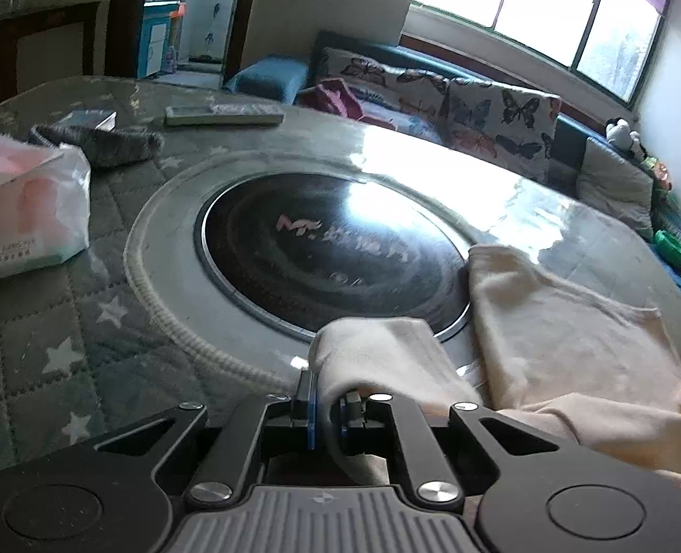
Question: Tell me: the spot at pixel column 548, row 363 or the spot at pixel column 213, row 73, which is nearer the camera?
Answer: The spot at pixel column 548, row 363 is nearer the lens.

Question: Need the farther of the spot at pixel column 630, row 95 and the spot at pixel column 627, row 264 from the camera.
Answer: My answer is the spot at pixel column 630, row 95.

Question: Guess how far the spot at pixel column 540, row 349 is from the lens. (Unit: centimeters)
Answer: It's 26.8 cm away.

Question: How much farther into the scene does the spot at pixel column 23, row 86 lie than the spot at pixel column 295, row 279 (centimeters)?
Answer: The gap is 135.8 cm.

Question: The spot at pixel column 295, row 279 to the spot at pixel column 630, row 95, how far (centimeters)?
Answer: That's roughly 353.7 cm.

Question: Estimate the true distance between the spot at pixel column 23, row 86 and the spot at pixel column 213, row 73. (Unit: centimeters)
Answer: Close to 191.6 cm.

